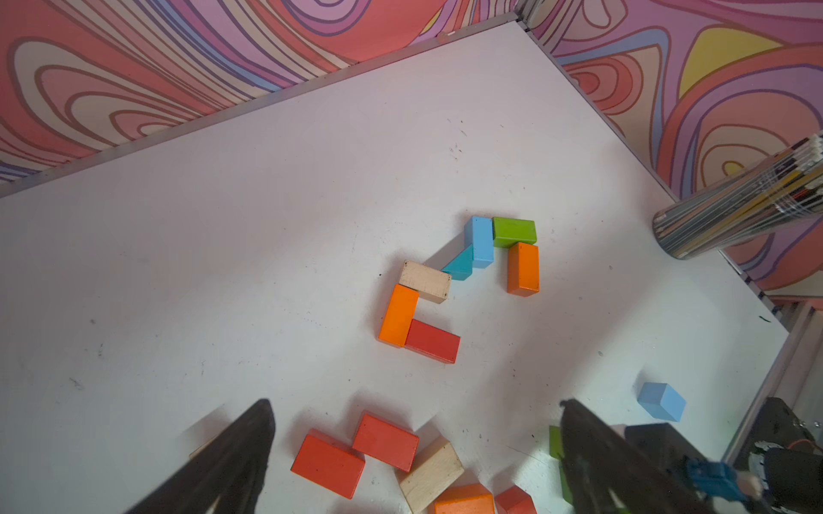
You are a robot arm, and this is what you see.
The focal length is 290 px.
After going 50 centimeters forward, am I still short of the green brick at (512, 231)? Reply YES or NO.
NO
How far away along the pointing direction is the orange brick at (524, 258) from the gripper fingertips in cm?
26.4 centimeters
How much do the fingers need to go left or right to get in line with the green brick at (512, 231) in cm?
Right by 13.2 centimeters
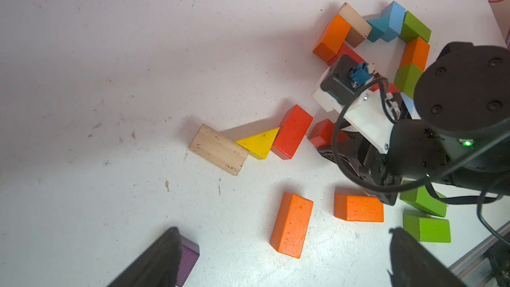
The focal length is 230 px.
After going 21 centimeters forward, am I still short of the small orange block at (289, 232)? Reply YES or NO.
NO
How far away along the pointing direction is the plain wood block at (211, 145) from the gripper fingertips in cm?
14.3 centimeters
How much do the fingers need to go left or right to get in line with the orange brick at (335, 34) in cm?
Right by 7.9 centimeters
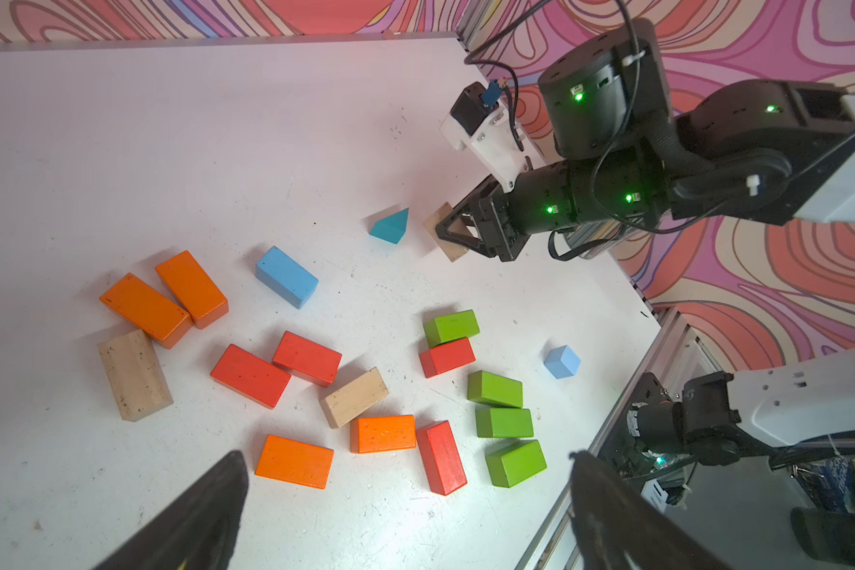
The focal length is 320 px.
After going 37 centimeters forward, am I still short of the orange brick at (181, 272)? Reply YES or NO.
NO
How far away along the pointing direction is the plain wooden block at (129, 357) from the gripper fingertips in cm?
13.9 centimeters
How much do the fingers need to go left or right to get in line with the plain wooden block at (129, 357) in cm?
Left by 21.4 centimeters
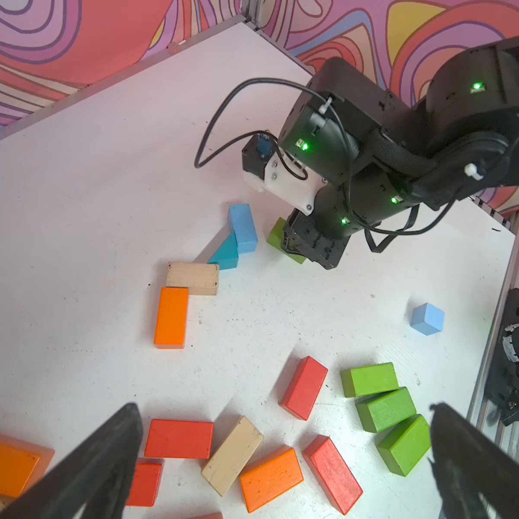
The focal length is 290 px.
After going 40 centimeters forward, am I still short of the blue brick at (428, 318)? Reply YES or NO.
NO
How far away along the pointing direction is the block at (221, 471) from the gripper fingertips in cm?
9.5 centimeters
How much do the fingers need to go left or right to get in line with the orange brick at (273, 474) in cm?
Left by 0.9 centimeters
